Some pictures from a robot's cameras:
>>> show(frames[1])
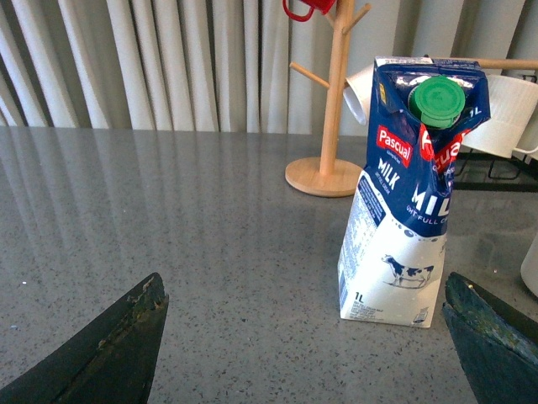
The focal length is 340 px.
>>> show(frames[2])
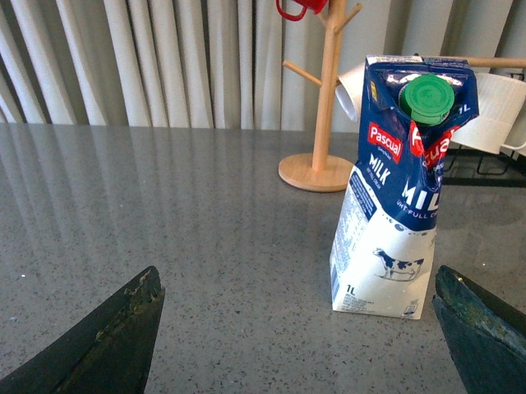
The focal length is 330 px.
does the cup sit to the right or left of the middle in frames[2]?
right
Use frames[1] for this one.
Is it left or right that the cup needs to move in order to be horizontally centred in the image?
left
